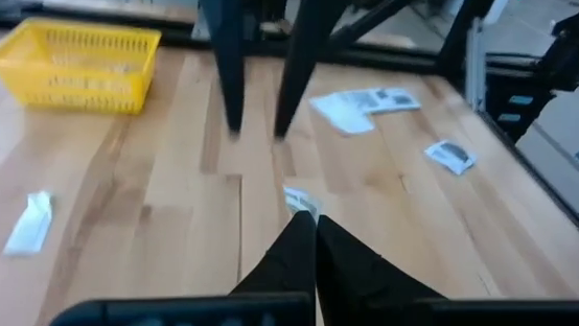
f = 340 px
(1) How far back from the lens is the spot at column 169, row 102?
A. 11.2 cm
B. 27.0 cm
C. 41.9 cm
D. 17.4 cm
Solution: C. 41.9 cm
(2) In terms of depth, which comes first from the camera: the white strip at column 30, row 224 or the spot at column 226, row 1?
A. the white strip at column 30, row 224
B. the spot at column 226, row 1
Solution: B. the spot at column 226, row 1
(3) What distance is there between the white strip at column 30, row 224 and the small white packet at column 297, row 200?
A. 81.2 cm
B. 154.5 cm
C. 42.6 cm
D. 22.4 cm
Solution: D. 22.4 cm
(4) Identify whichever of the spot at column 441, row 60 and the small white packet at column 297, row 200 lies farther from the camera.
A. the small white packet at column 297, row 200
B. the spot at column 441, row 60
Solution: B. the spot at column 441, row 60
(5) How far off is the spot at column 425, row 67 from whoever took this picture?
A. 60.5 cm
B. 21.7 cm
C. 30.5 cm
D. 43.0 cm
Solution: A. 60.5 cm
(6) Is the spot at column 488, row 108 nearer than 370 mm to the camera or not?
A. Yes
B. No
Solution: B. No
